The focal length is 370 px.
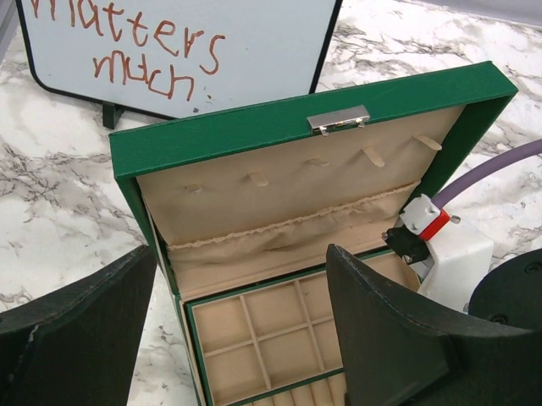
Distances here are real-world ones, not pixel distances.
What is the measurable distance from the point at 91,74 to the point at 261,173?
0.859 feet

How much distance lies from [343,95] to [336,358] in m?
0.23

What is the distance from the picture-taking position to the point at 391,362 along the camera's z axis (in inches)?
3.13

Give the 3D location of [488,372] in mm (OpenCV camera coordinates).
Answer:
(30, 24, 51)

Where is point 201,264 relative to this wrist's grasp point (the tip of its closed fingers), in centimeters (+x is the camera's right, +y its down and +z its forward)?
(-4.6, 3.2, 16.1)

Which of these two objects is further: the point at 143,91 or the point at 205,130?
the point at 143,91

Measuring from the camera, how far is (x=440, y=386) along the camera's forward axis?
60mm

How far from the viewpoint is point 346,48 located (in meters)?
0.49

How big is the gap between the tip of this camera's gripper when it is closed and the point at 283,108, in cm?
8.6

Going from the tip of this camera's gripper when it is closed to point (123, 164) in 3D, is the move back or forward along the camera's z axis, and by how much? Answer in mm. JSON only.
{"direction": "forward", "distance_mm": 23}

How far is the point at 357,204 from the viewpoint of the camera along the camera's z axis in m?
0.30

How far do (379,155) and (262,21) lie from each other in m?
0.17

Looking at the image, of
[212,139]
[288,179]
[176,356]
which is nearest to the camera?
[212,139]

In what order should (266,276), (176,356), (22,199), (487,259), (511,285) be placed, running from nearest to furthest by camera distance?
(511,285) < (487,259) < (266,276) < (176,356) < (22,199)

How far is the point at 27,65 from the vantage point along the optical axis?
42.0 centimetres

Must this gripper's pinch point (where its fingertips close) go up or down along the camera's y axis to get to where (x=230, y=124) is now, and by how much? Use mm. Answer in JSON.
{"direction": "up", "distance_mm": 60}

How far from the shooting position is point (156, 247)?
239mm

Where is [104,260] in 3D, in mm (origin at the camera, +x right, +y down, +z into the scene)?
(-169, 58, 365)

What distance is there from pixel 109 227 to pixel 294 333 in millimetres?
216

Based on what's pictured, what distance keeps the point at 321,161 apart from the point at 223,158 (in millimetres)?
69

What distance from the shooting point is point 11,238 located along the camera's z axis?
0.36 m

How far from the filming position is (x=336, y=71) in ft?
1.57

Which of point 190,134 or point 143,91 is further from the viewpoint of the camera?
point 143,91

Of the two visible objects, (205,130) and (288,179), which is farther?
(288,179)

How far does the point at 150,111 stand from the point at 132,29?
0.274 ft

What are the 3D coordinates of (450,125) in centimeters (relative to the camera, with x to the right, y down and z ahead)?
(12.6, -5.5, 26.3)

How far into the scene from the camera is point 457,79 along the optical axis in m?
0.22
